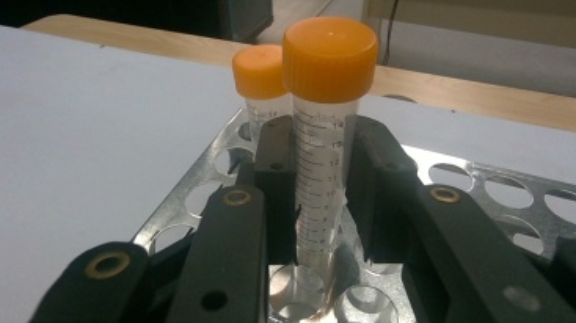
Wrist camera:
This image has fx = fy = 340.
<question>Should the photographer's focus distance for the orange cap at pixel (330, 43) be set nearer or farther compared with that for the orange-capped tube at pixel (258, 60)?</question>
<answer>nearer</answer>
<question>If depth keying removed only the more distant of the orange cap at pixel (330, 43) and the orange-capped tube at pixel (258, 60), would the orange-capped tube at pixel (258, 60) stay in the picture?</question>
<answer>no</answer>
